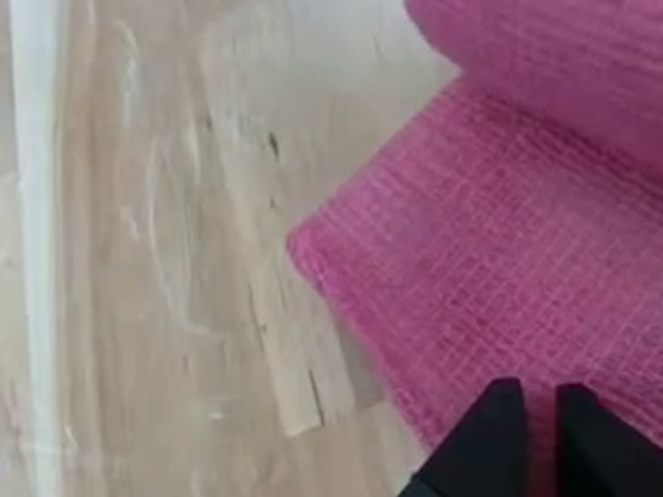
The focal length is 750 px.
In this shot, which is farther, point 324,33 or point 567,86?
point 324,33

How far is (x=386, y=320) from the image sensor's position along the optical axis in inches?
4.35

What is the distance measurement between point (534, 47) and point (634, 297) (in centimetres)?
3.7

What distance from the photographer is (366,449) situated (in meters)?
0.10

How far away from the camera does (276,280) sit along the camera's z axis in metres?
0.12

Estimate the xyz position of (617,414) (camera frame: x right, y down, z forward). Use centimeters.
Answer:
(3.8, 2.2, 9.4)

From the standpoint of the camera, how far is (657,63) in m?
0.09

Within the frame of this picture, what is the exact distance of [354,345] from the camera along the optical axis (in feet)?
0.36

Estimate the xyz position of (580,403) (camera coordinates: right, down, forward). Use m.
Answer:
(0.032, 0.020, 0.093)

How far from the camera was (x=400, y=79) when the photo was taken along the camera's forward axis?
5.11 inches

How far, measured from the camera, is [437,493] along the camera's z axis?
0.229 ft

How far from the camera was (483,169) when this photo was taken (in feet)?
0.38

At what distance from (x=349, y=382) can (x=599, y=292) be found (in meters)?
0.04

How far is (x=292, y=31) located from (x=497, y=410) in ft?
0.28

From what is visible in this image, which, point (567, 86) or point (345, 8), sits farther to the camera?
point (345, 8)

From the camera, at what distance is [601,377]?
96mm

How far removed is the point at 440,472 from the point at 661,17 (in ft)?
0.20

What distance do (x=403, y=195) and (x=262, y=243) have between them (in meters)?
0.02

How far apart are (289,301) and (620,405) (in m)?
0.05

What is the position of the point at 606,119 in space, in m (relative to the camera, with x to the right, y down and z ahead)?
(0.037, -0.018, 0.098)
